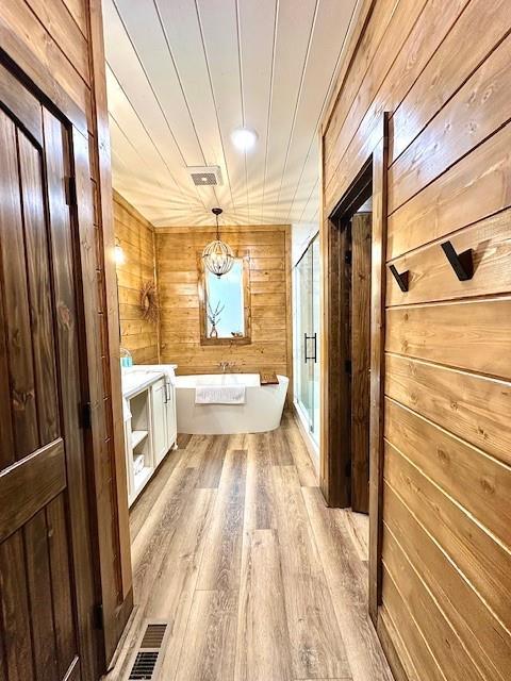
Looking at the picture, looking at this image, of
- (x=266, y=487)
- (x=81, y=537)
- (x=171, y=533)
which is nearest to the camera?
(x=81, y=537)

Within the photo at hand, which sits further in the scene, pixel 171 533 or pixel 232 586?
pixel 171 533

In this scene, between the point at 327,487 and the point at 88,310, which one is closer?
the point at 88,310

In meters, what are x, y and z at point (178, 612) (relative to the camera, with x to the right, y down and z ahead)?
(-0.36, 1.27, 1.55)

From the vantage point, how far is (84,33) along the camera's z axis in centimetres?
128

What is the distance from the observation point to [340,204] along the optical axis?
1.96 metres

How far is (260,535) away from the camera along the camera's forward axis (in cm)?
207

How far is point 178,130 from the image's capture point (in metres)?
2.25

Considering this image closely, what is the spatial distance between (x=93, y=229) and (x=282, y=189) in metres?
2.52

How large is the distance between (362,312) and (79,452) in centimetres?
174

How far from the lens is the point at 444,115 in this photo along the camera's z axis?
86cm

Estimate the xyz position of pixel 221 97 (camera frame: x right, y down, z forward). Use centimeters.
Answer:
(-20, -143, 194)

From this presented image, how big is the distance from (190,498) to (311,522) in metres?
0.93

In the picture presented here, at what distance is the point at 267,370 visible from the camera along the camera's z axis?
484 cm

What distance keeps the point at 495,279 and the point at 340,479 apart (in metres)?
1.97

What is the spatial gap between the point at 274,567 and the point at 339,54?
2705 mm

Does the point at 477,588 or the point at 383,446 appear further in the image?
the point at 383,446

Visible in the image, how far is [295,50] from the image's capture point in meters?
1.63

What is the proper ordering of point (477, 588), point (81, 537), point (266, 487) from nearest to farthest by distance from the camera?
point (477, 588), point (81, 537), point (266, 487)

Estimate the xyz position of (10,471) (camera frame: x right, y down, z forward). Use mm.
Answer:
(-642, 344, 865)

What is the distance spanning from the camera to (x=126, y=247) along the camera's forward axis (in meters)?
3.73

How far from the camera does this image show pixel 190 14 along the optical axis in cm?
144

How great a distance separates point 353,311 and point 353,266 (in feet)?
0.97
